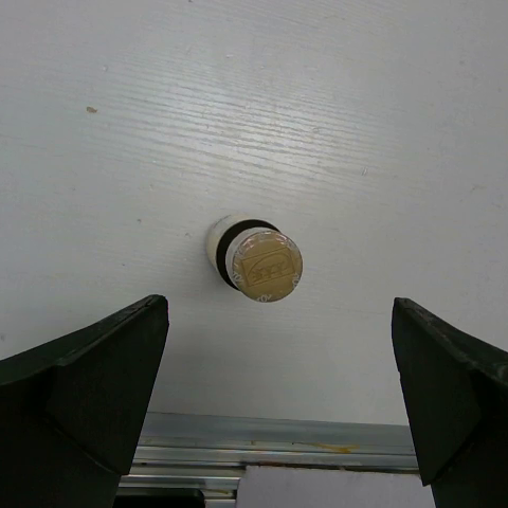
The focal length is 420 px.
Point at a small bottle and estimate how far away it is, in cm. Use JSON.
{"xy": [259, 261], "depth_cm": 15.9}
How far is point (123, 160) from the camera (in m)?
0.285
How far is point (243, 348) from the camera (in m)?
0.315
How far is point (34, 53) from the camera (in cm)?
26.8
